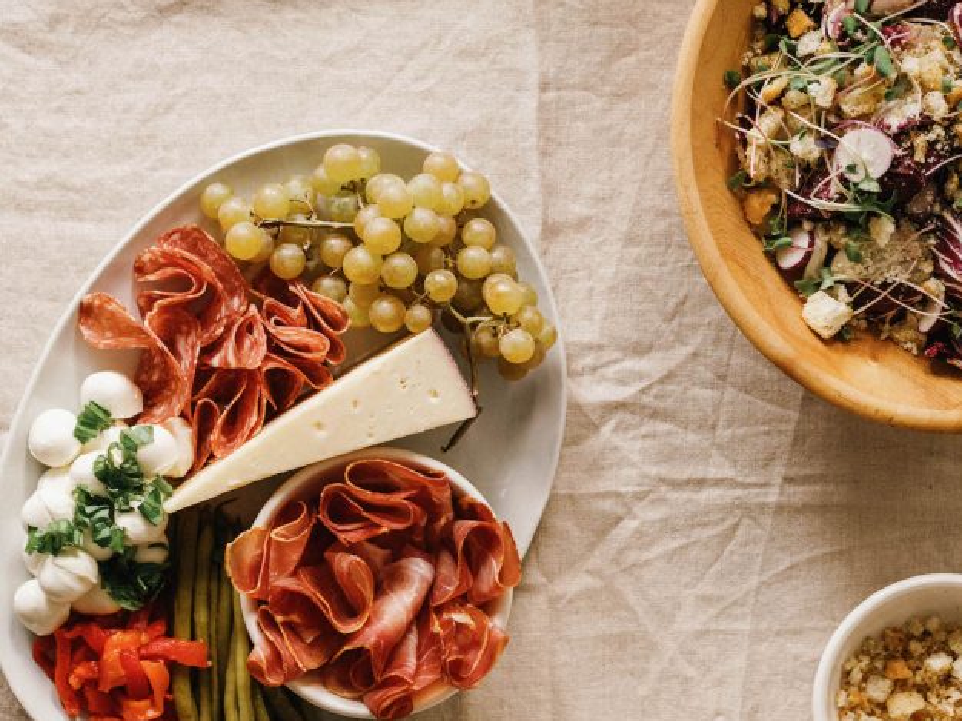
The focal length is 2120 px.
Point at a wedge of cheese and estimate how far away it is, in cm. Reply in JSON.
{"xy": [344, 417], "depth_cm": 86.4}
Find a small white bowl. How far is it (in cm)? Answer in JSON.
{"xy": [314, 485], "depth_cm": 86.7}
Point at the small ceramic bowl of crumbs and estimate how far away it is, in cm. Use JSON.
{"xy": [941, 704], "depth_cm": 91.8}
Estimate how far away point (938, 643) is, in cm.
92.5
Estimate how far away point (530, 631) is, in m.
0.934
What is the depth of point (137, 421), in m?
0.893
